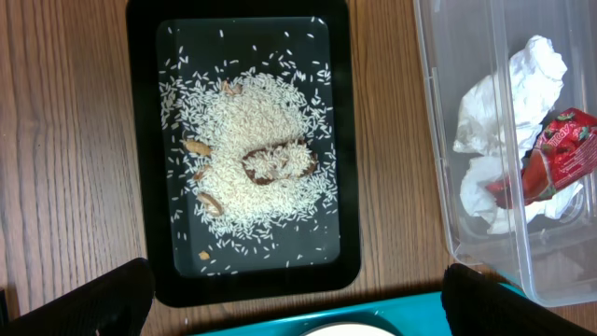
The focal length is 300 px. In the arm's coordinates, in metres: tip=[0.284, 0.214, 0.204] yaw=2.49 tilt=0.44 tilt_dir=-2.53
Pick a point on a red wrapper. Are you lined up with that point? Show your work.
Red wrapper: pixel (564, 150)
Where the gripper would land: (268, 195)
Gap right in the picture ≈ 0.298 m
Gap up in the picture ≈ 0.050 m
Picture right, in the arm's axes = (cos(yaw), sin(yaw)) = (cos(2.49), sin(2.49)) = (-0.795, 0.606)
Picture up, in the arm's axes = (-sin(yaw), cos(yaw)) = (-0.606, -0.795)
Move = gap right × picture right + gap up × picture up = 0.298 × (-0.795, 0.606) + 0.050 × (-0.606, -0.795) = (-0.267, 0.141) m
Target = tip + move = (0.284, 0.214) + (-0.267, 0.141) = (0.017, 0.355) m
Distance to move = √((-0.267)² + 0.141²) = 0.302 m
Lined up (within 0.02 m)? 0.302 ≥ 0.02, so no
